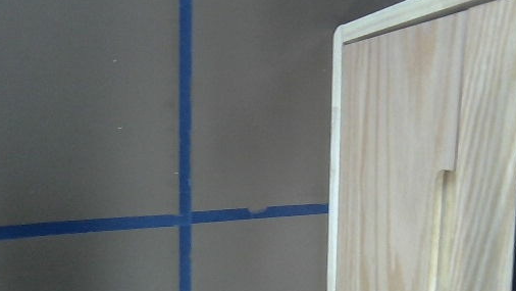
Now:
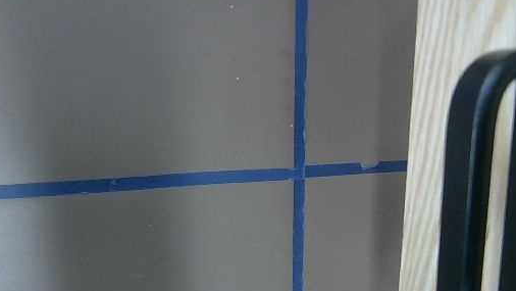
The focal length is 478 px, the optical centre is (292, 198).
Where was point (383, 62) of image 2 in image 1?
[267, 115]
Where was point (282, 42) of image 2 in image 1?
[166, 94]
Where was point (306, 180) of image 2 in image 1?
[192, 226]
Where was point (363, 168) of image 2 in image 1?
[251, 214]
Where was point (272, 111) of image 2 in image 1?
[156, 159]
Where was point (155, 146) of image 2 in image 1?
[32, 191]
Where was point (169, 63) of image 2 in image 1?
[49, 111]
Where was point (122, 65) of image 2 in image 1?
out of view
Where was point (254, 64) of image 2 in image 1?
[137, 114]
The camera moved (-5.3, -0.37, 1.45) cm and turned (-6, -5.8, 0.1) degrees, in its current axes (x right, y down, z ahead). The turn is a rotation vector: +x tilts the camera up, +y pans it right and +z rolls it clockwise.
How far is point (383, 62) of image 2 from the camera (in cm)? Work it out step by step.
Same point in image 1: (267, 115)
Lens distortion: small
Without the rotation = (267, 115) rotated by (6, 5.8, -0.1) degrees = (315, 62)
Disparity in x = 315 - 383 = -68 px
Pixels from centre = 315 - 292 = 23 px
Depth = (focal length × move right - pixels from centre × move ahead) / disparity = (478 × (-5.3) - 23 × 1.45) / (-68) = (-2533.4 - 33.35) / (-68) = -2566.75 / (-68) = 37.7 cm
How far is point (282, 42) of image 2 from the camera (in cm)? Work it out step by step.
Same point in image 1: (166, 94)
Lens distortion: small
Without the rotation = (166, 94) rotated by (6, 5.8, -0.1) degrees = (214, 43)
Disparity in x = 214 - 282 = -68 px
Pixels from centre = 214 - 292 = -78 px
Depth = (focal length × move right - pixels from centre × move ahead) / disparity = (478 × (-5.3) - (-78) × 1.45) / (-68) = (-2533.4 - (-113.1)) / (-68) = -2420.3 / (-68) = 35.6 cm
